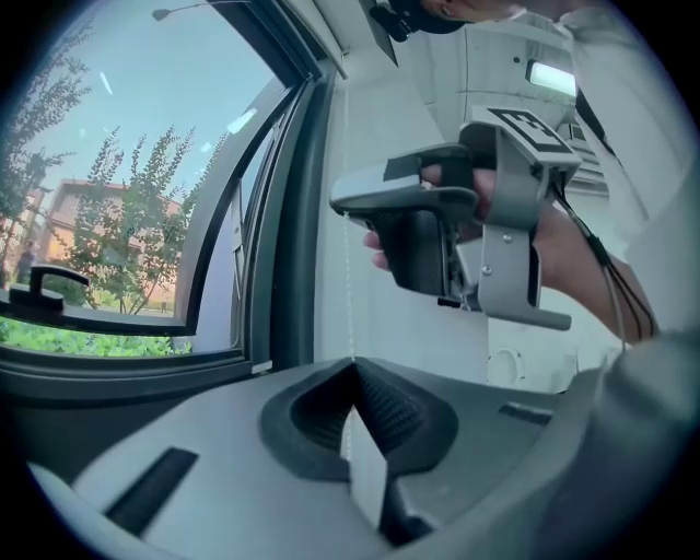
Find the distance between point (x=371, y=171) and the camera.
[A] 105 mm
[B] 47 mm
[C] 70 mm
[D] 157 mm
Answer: A
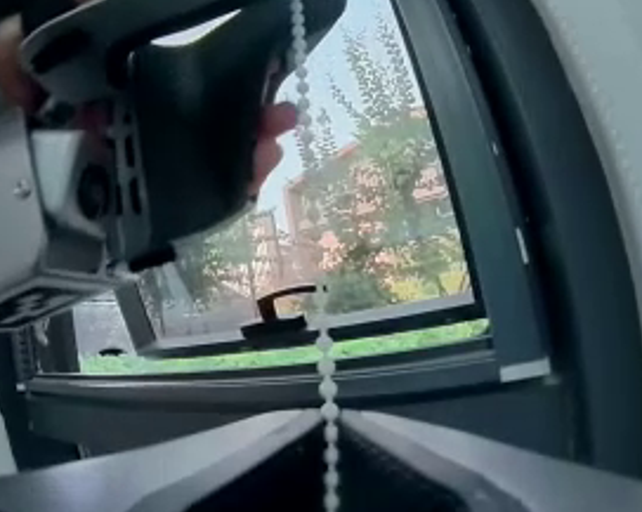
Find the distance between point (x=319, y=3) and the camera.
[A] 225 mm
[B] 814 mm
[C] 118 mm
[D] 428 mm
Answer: C
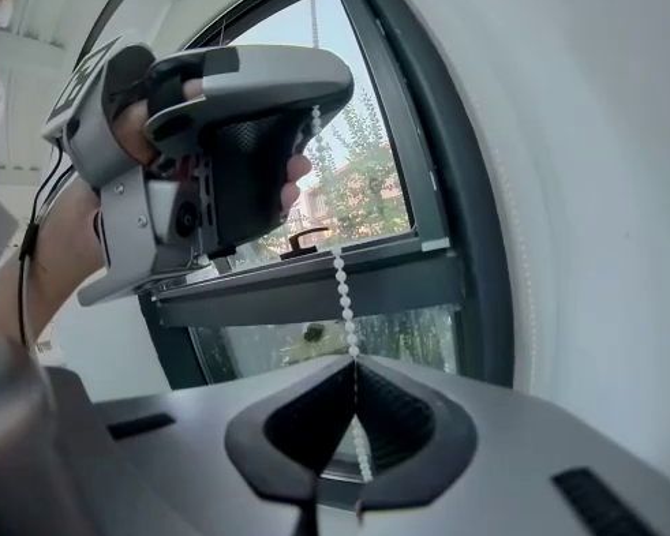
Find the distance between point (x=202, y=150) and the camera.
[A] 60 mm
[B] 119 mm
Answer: B
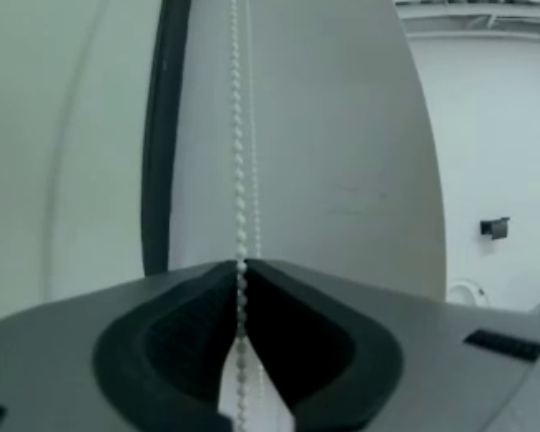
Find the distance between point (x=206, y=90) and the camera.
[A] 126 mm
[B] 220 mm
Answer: B
